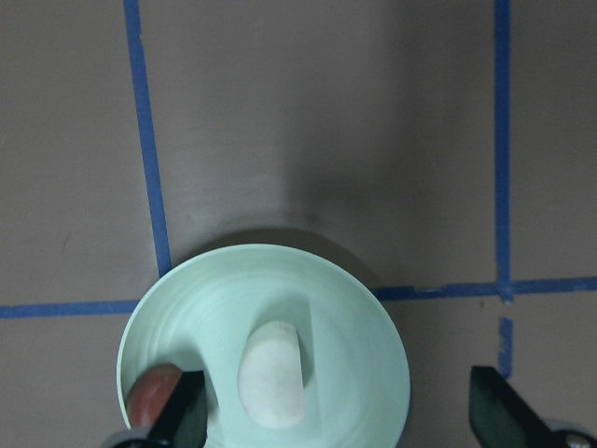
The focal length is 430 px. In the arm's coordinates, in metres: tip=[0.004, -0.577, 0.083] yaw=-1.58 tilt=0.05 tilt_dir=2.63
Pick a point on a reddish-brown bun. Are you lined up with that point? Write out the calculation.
Reddish-brown bun: pixel (153, 393)
Spot straight below the gripper: (326, 296)
Gap right in the image: about -0.104 m
Gap up in the image: about -0.053 m
Image right, in the arm's axes = (cos(yaw), sin(yaw)) = (cos(-1.58), sin(-1.58)) = (-0.009, -1.000)
Image up, in the arm's axes = (-sin(yaw), cos(yaw)) = (1.000, -0.009)
Move = gap right * image right + gap up * image up = -0.104 * (-0.009, -1.000) + (-0.053) * (1.000, -0.009) = (-0.052, 0.104) m
Goal = tip + move = (0.004, -0.577) + (-0.052, 0.104) = (-0.048, -0.473) m
Length of the move = sqrt((-0.052)^2 + 0.104^2) = 0.116 m
Lined up (within 0.02 m)? 0.116 >= 0.02, so no
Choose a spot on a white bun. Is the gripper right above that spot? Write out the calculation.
White bun: pixel (272, 373)
Spot straight below the gripper: (326, 296)
Gap right in the image: about -0.034 m
Gap up in the image: about -0.049 m
Image right, in the arm's axes = (cos(yaw), sin(yaw)) = (cos(-1.58), sin(-1.58)) = (-0.009, -1.000)
Image up, in the arm's axes = (-sin(yaw), cos(yaw)) = (1.000, -0.009)
Move = gap right * image right + gap up * image up = -0.034 * (-0.009, -1.000) + (-0.049) * (1.000, -0.009) = (-0.049, 0.034) m
Goal = tip + move = (0.004, -0.577) + (-0.049, 0.034) = (-0.045, -0.543) m
Length of the move = sqrt((-0.049)^2 + 0.034^2) = 0.060 m
Lined up (within 0.02 m)? 0.060 >= 0.02, so no
